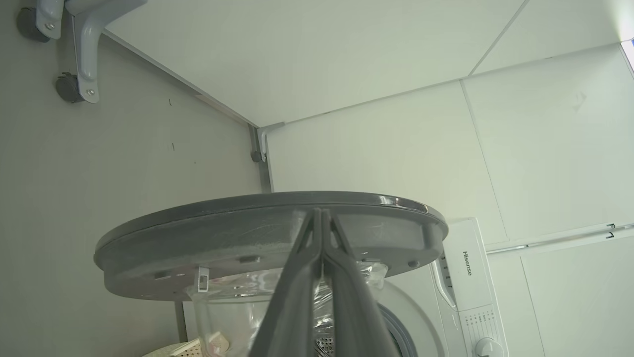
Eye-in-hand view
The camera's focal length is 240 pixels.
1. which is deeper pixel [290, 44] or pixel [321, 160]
pixel [321, 160]
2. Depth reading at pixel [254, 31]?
about 640 mm
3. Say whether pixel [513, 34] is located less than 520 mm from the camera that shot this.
no
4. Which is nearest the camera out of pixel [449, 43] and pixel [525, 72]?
pixel [449, 43]
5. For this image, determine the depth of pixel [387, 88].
about 1062 mm
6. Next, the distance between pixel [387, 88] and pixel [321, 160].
about 443 mm
